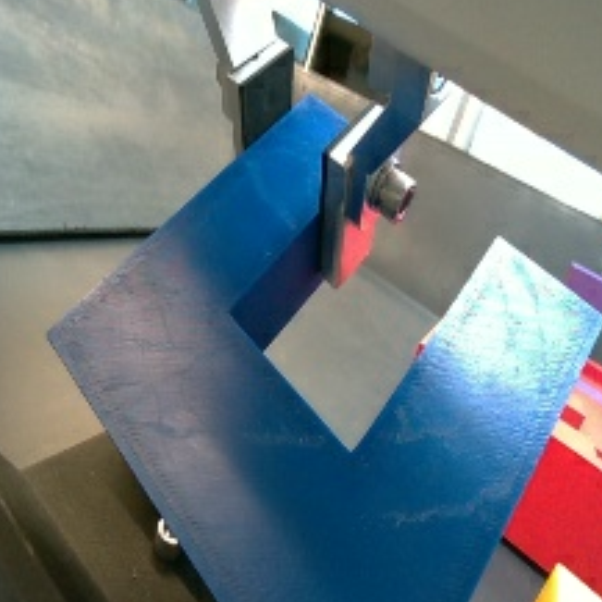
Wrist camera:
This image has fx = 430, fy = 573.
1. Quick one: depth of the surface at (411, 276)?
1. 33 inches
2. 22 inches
2. 22 inches
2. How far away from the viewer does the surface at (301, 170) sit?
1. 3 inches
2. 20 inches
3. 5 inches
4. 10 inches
3. 5 inches
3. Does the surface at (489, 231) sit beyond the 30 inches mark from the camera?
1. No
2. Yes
1. No
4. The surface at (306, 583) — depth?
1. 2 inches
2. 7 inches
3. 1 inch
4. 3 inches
4. 3 inches
